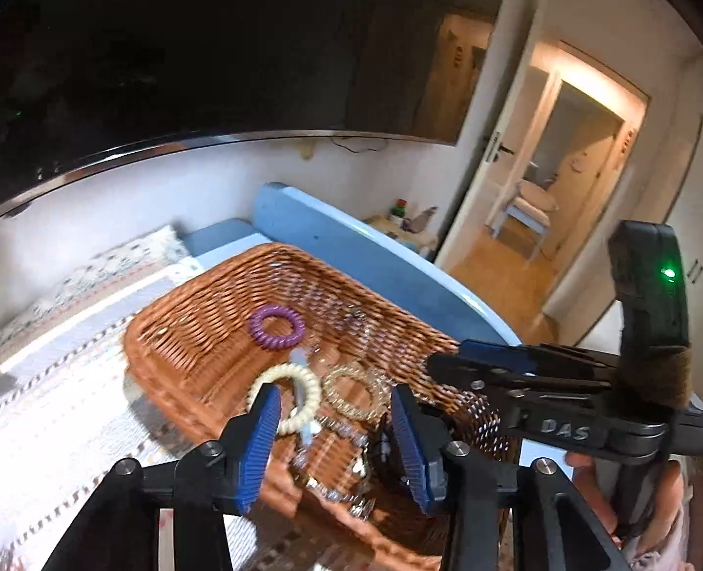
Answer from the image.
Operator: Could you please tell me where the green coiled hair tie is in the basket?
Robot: There is no green coiled hair tie to be seen, but there is a purple one towards the back of the basket.
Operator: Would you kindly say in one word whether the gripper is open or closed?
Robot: Open
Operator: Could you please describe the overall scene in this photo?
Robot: A hand-held gripper with blue-lined jaws is held over a brown wicker basket containing coiled hair ties and jewellery-like items. The basket rests on a patterned, light-coloured fabric, with a large dark screen behind it. On the right, an open doorway leads to another area with a wooden floor and a chair.
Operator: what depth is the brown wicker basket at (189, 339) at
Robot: In camera coordinates, the brown wicker basket at (189, 339) has a depth of 0.217 metres.
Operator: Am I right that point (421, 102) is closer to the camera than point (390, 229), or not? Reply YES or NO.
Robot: YES
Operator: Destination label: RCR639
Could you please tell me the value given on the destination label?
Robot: The destination label gives the value RCR639.
